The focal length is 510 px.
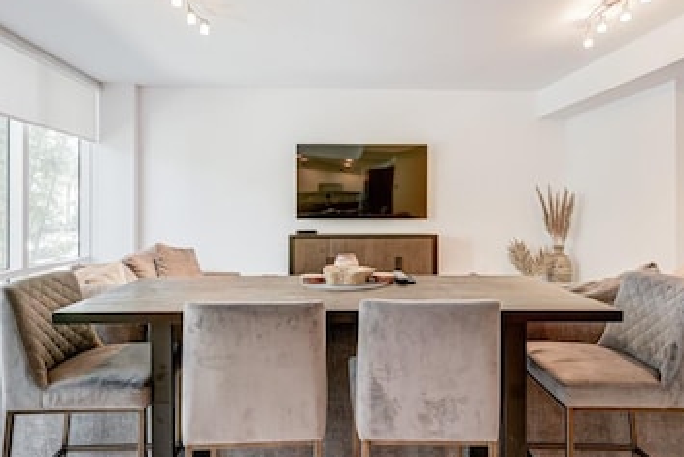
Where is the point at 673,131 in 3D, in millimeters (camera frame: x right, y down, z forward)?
(2916, -866, 4415)

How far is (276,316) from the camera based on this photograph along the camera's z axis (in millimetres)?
1517

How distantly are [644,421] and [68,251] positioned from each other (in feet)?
17.7

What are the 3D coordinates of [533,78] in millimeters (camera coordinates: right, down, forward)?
(2116, -1667, 5509)

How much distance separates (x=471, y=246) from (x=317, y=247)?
74.3 inches

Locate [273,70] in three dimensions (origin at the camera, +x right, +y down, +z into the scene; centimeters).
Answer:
(-72, -166, 519)

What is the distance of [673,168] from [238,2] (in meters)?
3.92

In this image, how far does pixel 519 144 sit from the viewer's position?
20.3 ft

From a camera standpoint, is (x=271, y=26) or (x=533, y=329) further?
(x=271, y=26)

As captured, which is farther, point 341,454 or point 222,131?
point 222,131

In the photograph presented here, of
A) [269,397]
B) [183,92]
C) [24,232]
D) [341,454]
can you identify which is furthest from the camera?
[183,92]

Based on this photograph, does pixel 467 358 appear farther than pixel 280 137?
No

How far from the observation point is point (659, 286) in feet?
6.51

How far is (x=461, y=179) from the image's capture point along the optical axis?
20.3ft

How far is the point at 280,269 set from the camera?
240 inches

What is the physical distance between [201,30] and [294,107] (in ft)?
7.49

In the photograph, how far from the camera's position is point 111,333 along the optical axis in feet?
8.06

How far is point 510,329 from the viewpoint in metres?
1.78

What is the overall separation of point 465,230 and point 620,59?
99.5 inches

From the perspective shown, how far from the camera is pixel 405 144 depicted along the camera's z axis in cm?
605

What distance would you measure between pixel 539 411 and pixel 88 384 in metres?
1.93

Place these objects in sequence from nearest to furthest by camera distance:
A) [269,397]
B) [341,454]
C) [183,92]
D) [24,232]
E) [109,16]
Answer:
[269,397]
[341,454]
[109,16]
[24,232]
[183,92]

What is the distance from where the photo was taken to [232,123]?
235 inches
